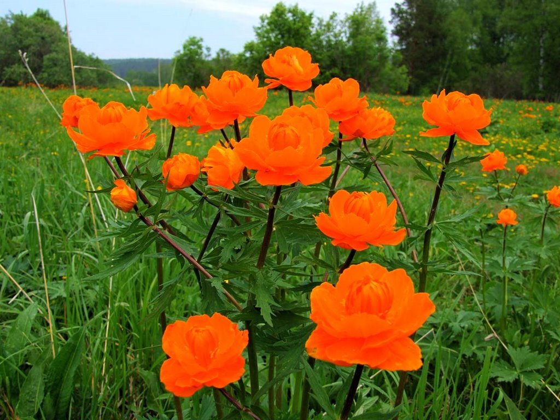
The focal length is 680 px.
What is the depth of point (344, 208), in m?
0.337
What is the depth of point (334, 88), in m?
0.434
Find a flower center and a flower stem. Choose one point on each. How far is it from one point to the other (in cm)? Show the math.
Flower center: at (369, 298), depth: about 29.8 cm
Flower stem: at (433, 216), depth: about 45.5 cm
Offset across the image: about 7.1 cm
Depth offset = 45.5 - 29.8 = 15.7 cm
Straight-line distance = sqrt(offset across the image^2 + depth offset^2) = sqrt(7.1^2 + 15.7^2) = 17.2 cm
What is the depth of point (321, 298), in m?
0.301
